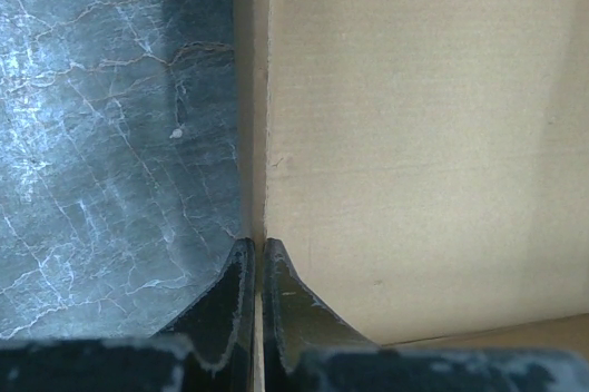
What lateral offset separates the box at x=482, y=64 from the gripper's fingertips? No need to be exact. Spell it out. right nine centimetres
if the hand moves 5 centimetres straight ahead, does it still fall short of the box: yes
